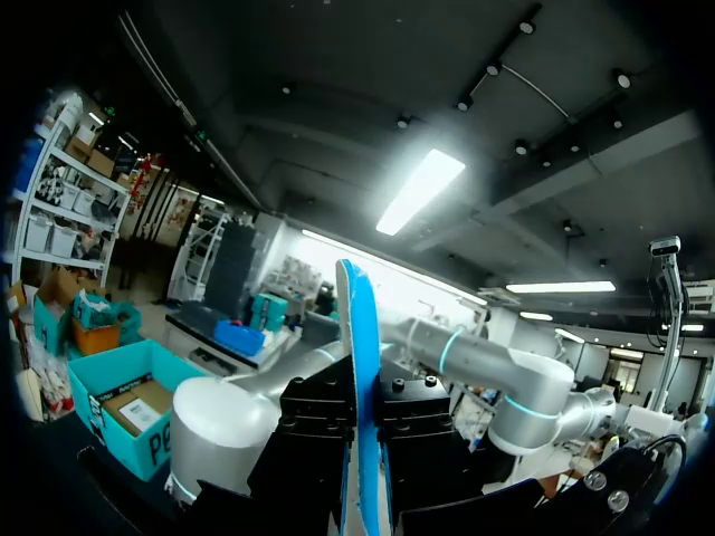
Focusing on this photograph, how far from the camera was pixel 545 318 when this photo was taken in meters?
4.346

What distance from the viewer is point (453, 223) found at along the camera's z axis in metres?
2.957

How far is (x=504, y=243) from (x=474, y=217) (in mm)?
1053

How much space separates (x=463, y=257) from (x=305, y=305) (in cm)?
317.0

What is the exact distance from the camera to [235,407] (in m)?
0.151

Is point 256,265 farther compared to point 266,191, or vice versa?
point 266,191

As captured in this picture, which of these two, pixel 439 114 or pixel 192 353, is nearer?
pixel 192 353

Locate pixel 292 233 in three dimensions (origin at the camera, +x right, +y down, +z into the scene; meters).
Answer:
(-1.465, -0.827, 4.633)

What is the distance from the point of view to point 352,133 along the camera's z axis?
225.6cm

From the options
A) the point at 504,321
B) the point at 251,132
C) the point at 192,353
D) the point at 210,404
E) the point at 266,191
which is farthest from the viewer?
the point at 504,321

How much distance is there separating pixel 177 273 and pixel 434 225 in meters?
4.068

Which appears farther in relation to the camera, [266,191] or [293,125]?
[266,191]

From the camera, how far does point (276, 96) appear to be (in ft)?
6.233

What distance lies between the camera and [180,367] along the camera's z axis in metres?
0.545

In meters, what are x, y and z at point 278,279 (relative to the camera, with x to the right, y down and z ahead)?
(-1.600, 0.100, 4.249)

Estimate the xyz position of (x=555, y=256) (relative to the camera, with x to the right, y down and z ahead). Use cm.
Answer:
(278.1, -26.3, 258.9)

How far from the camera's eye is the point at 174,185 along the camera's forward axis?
263.3cm

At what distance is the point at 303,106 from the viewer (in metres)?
2.009

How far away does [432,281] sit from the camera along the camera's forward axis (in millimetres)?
4684

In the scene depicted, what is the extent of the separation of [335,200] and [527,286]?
3721 millimetres

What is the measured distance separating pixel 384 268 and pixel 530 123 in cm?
372.0

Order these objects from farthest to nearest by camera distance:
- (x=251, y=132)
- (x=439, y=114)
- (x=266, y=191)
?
1. (x=266, y=191)
2. (x=251, y=132)
3. (x=439, y=114)

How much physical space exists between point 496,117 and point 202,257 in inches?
159.42
